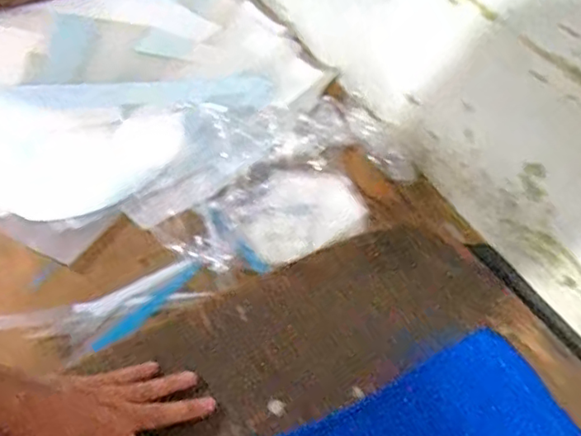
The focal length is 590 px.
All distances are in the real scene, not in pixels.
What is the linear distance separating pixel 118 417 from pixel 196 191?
0.339 meters

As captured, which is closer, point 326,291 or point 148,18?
point 326,291

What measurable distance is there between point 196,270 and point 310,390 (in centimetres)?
20.6

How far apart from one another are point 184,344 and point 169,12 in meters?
0.591

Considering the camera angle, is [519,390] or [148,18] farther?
[148,18]

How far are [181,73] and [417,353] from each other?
0.560 m

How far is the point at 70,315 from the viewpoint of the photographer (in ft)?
2.179

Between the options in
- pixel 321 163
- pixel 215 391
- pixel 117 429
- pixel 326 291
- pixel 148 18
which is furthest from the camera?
pixel 148 18

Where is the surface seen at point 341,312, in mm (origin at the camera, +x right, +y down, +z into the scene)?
(56, 104, 648)

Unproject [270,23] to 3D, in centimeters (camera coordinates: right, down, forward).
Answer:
(-3.5, -33.9, 102.6)

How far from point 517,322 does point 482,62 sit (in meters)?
0.295

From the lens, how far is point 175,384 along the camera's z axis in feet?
1.894

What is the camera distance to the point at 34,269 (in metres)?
0.698

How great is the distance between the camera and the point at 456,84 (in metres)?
0.722

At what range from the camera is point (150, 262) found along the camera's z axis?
73.1 centimetres

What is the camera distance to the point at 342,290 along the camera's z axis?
2.187 ft

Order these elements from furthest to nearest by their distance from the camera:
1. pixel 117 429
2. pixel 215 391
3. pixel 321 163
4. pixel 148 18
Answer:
pixel 148 18 > pixel 321 163 > pixel 215 391 > pixel 117 429

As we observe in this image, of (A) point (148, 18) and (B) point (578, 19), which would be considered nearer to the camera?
(B) point (578, 19)

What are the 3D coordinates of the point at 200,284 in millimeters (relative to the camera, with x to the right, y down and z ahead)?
(-107, 80, 706)

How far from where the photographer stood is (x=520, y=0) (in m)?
0.595

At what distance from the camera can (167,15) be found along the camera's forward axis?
38.08 inches

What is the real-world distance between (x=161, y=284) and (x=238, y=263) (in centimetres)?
9.4

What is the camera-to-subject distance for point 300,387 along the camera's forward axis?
0.589 meters
